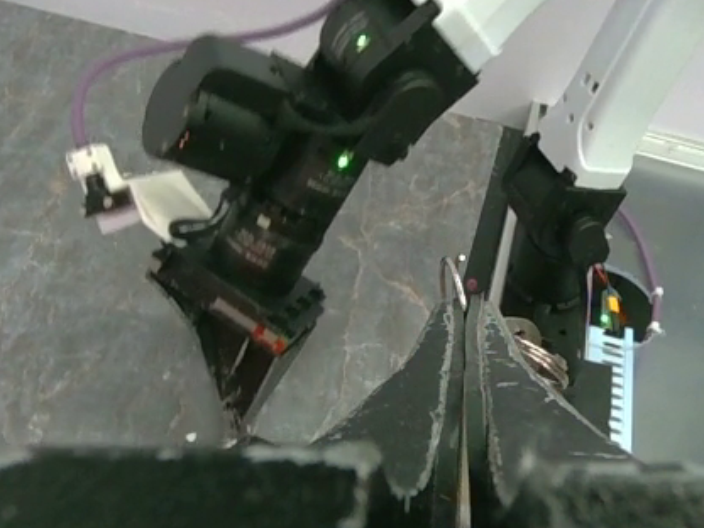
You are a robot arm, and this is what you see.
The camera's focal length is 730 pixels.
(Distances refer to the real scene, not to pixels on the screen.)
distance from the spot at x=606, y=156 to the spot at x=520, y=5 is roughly 6 inches
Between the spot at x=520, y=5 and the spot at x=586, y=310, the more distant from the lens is the spot at x=586, y=310.
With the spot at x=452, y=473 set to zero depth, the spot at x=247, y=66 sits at 12 inches.
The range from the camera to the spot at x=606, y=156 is 19 inches.
